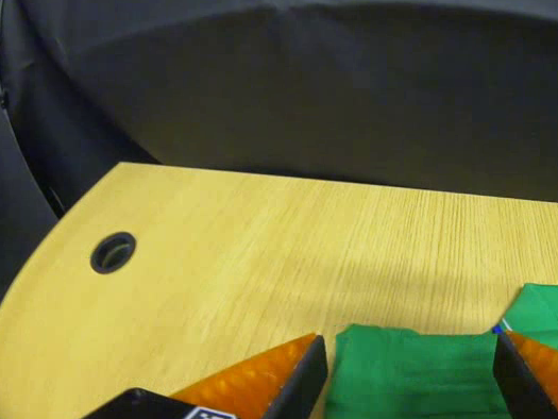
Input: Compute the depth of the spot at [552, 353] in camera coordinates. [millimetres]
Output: 88
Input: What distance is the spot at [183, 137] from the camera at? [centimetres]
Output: 35.2
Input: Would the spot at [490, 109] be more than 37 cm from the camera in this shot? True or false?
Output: false
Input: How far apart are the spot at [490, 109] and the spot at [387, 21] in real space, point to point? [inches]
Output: 4.0
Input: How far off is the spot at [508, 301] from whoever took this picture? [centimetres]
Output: 15.3
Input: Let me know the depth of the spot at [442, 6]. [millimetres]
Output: 162
